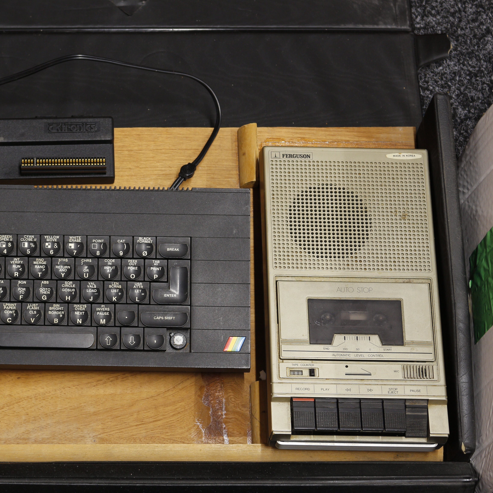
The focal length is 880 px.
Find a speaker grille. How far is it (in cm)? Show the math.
Location: (349, 215)
Endpoints: (272, 209), (428, 223)
Size in the image = √((428 - 272)² + (223 - 209)²) = 157 px
Actual size ≈ 13.2 cm
Depth = focal length × actual size / size in the image = 880 × 13.2 / 157 = 74.0 cm
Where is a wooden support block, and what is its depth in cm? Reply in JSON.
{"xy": [121, 453], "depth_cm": 71.8}
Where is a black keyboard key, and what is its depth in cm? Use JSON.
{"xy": [44, 340], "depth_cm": 71.6}
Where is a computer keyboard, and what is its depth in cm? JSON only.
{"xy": [54, 276], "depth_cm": 72.7}
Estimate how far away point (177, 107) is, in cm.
82.7
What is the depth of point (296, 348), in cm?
71.7
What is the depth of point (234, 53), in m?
0.847
